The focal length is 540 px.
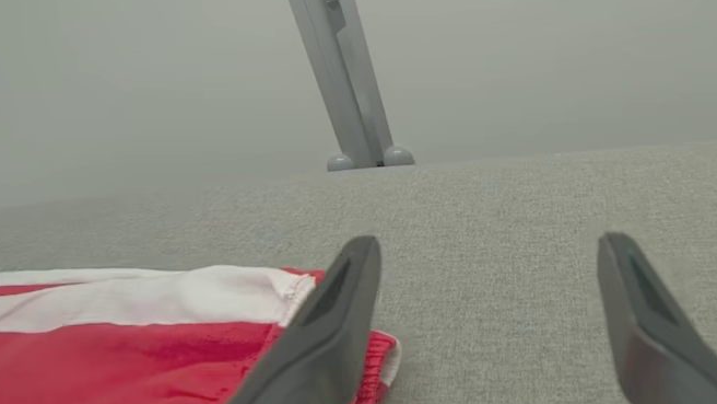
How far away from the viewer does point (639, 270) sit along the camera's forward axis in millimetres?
86

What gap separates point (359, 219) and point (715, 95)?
455 millimetres

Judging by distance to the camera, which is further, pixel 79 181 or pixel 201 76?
pixel 79 181

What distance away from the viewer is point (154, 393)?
0.682ft

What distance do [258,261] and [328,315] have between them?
0.241 metres

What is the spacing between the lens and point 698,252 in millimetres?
233

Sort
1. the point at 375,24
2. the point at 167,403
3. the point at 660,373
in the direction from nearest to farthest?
the point at 660,373
the point at 167,403
the point at 375,24

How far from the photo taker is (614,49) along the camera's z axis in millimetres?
547

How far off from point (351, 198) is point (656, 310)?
0.976 ft

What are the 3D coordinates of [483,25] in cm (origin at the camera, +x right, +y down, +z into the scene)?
(13.6, -19.5, 58.3)

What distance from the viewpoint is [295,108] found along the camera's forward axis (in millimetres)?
706

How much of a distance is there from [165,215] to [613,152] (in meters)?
0.318

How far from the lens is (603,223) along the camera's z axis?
0.270 meters

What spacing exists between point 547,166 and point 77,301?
27.3cm

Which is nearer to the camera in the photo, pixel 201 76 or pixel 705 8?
pixel 705 8

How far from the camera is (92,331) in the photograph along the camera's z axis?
26.0 centimetres

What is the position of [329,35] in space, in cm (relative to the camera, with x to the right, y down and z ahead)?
(-3.2, -19.1, 64.5)

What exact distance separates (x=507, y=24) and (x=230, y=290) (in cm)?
45.9

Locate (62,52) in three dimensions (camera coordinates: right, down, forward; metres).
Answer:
(-0.359, -0.186, 0.760)

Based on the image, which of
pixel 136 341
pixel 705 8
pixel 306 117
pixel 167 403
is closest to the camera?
pixel 167 403

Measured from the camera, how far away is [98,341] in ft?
0.832

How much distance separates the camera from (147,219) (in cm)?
42.1

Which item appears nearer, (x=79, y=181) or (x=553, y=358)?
(x=553, y=358)
